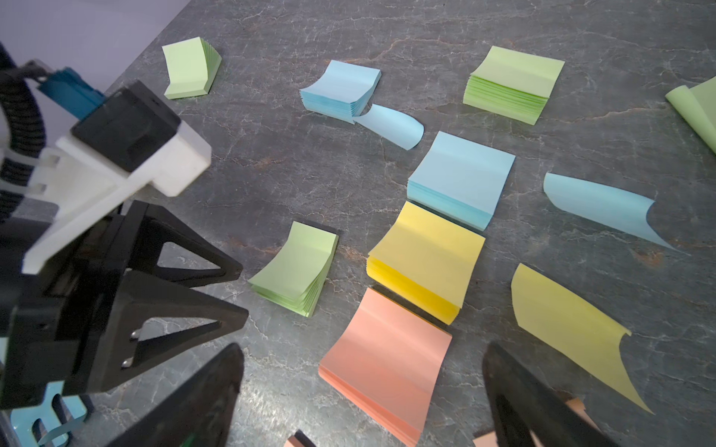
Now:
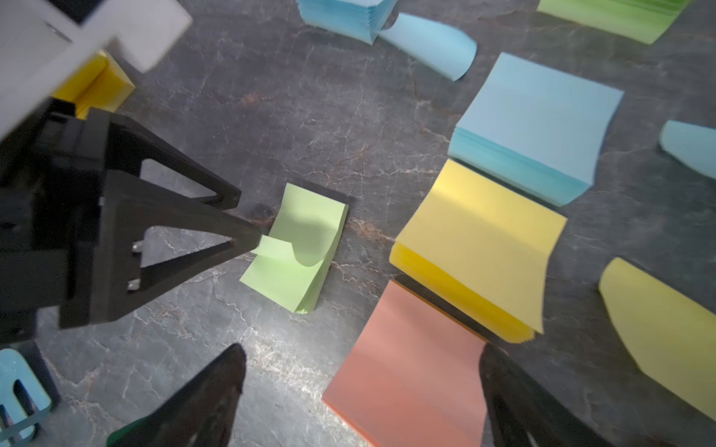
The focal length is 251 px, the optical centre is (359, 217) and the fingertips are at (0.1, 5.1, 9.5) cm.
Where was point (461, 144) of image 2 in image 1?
[414, 191]
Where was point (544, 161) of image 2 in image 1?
[465, 201]
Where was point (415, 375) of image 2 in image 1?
[387, 356]
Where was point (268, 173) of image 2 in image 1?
[278, 215]
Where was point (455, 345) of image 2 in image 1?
[417, 332]
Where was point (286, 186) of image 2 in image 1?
[292, 223]
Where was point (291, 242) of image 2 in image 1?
[293, 265]
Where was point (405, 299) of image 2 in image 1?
[379, 301]
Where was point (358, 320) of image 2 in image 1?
[345, 321]
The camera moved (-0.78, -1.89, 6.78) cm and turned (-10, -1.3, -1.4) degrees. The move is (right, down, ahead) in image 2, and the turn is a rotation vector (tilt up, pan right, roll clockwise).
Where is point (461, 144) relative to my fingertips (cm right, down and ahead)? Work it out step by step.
Same point in image 1: (414, 191)
Lens distortion: small
With the camera's turn undone = (414, 191) rotated by (10, 1.3, 1.4) degrees = (423, 147)
Shift in x = 423 - 461 = -38 px
Pixels from centre = 423 - 359 = 64 px
Depth = (focal length · move right - pixels from centre · move ahead) / shift = (251 · (-0.78) - 64 · 6.78) / (-38) = (-195.78 - 433.92) / (-38) = -629.7 / (-38) = 16.6 cm
Right of the camera ≈ 6.7 cm
Down from the camera ≈ -4.5 cm
From the fingertips = (right, down, depth) - fingertips = (6.7, -4.5, 16.6) - (0.1, 5.1, 9.5) = (6.6, -9.6, 7.1) cm
Would the fingertips close on that exact spot? no
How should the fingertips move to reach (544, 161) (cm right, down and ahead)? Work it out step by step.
Same point in image 1: (465, 201)
Lens distortion: small
With the camera's turn undone = (465, 201) rotated by (10, 1.3, 1.4) degrees = (476, 158)
Shift in x = 476 - 544 = -68 px
Pixels from centre = 476 - 359 = 117 px
Depth = (focal length · move right - pixels from centre · move ahead) / shift = (251 · (-0.78) - 117 · 6.78) / (-68) = (-195.78 - 793.26) / (-68) = -989.04 / (-68) = 14.5 cm
Right of the camera ≈ 10.7 cm
Down from the camera ≈ -3.0 cm
From the fingertips = (right, down, depth) - fingertips = (10.7, -3.0, 14.5) - (0.1, 5.1, 9.5) = (10.6, -8.1, 5.0) cm
Would the fingertips close on that exact spot? no
